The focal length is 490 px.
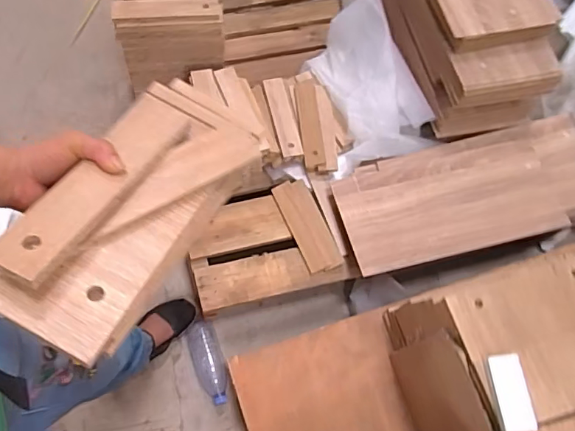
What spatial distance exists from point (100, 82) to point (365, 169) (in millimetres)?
854

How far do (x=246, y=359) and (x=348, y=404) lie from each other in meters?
0.242

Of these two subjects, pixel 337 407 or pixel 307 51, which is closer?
pixel 337 407

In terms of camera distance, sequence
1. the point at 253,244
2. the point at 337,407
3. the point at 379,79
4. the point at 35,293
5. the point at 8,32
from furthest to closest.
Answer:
the point at 8,32, the point at 379,79, the point at 253,244, the point at 337,407, the point at 35,293

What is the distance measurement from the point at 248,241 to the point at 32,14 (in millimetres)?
1041

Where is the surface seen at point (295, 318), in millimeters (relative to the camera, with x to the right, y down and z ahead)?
(17, 263, 1234)

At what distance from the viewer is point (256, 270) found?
1142 mm

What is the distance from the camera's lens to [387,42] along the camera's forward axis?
4.250 ft

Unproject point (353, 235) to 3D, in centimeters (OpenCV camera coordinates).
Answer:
(14.5, 4.8, 113.7)

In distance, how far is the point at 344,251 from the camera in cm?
117.4

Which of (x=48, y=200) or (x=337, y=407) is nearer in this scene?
(x=48, y=200)

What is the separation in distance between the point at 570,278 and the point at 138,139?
2.643 feet

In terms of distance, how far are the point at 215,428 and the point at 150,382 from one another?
189mm

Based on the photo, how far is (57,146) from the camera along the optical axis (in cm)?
43.9

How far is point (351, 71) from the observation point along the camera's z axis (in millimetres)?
1326

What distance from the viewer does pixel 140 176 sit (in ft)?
1.469

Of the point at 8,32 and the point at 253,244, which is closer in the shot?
the point at 253,244

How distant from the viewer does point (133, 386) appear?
1.105 meters

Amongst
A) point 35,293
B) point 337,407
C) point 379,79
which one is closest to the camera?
point 35,293

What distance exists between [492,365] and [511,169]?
58.9 centimetres

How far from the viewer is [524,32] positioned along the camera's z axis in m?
1.202

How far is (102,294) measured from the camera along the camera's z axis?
400mm

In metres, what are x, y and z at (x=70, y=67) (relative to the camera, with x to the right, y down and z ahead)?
(-0.664, -0.449, 1.491)
